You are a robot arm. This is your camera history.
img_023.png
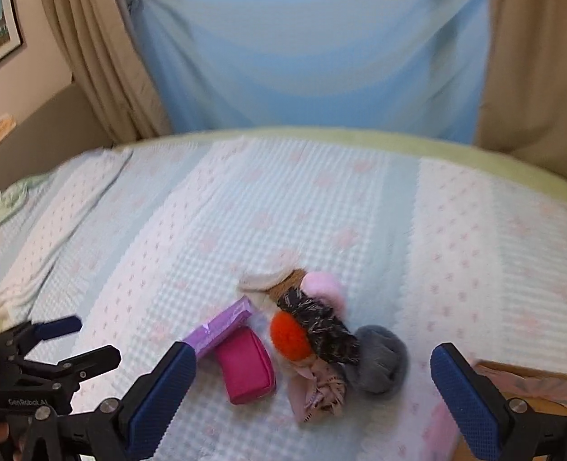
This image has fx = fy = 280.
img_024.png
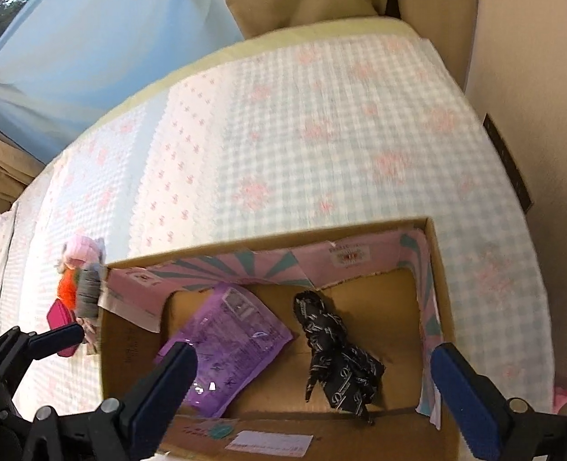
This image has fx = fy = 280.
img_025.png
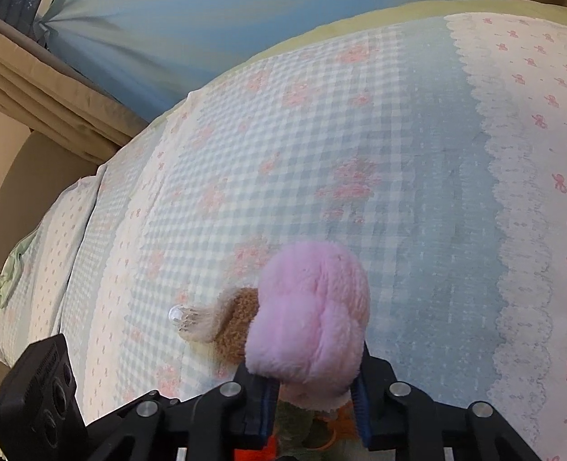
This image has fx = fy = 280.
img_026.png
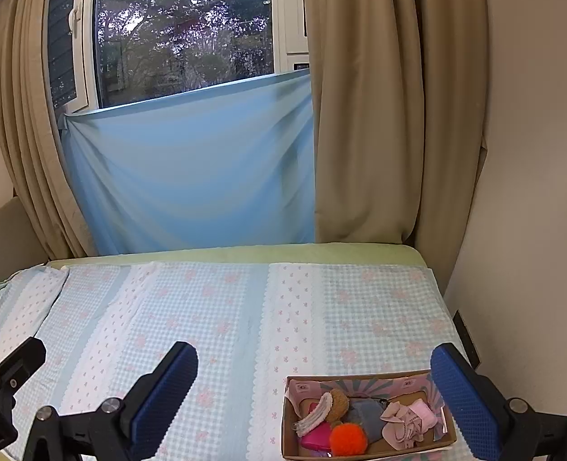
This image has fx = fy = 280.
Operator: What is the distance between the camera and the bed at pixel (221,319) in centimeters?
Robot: ~71.9 cm
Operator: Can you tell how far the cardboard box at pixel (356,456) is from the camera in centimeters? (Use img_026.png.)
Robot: ~32.0 cm
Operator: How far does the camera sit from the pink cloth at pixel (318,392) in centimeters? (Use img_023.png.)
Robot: ~28.5 cm
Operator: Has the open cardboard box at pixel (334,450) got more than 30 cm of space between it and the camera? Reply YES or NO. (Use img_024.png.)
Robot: NO
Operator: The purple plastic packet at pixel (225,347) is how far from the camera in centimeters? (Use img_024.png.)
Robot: ~25.6 cm
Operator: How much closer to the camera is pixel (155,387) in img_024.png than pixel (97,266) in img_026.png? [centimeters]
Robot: 93.3 cm
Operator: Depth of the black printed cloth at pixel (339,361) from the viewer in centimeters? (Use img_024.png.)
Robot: ~19.2 cm
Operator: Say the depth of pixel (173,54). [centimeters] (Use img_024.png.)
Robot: ~71.1 cm
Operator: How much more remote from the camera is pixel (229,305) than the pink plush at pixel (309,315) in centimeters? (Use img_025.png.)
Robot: ~8.1 cm
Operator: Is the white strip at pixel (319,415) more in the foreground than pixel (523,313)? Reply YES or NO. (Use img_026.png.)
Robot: YES
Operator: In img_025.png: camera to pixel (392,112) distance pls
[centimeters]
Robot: ~20.7 cm
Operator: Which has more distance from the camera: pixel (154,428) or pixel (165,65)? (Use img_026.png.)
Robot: Pixel (165,65)
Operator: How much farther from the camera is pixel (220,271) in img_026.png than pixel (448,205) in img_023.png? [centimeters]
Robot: 44.4 cm
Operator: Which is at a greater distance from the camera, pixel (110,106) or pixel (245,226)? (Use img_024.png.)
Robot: Pixel (110,106)
